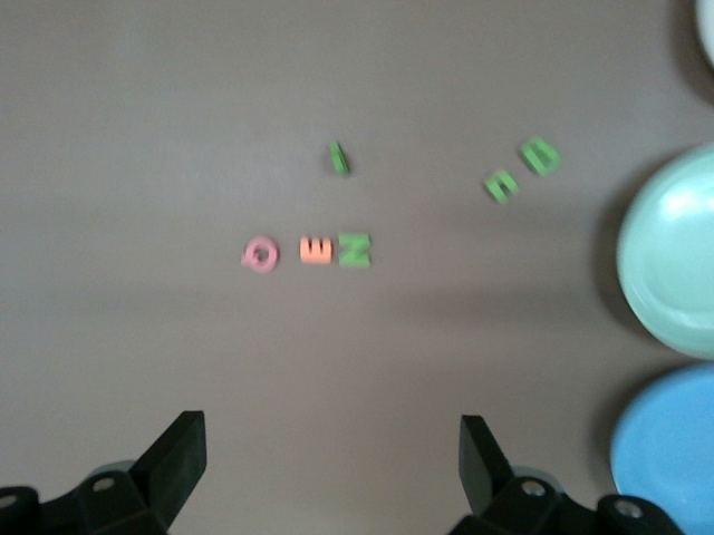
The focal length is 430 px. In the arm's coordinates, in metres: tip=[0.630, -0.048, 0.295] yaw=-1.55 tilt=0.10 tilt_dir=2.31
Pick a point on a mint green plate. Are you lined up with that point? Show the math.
Mint green plate: pixel (665, 247)
Going straight down, the gripper lands at: (372, 287)
Error right in the image ~ 0.291 m
Error up in the image ~ 0.039 m
Image right, in the arm's axes = (cos(yaw), sin(yaw)) = (cos(-1.55), sin(-1.55)) = (0.021, -1.000)
Image up, in the arm's axes = (-sin(yaw), cos(yaw)) = (1.000, 0.021)
Move = error right * image right + error up * image up = 0.291 * (0.021, -1.000) + 0.039 * (1.000, 0.021) = (0.045, -0.290) m
Goal = tip + move = (0.630, -0.048) + (0.045, -0.290) = (0.675, -0.338) m
Distance to move = sqrt(0.045**2 + (-0.290)**2) = 0.293 m
Lined up (within 0.02 m)? 0.293 >= 0.02, so no
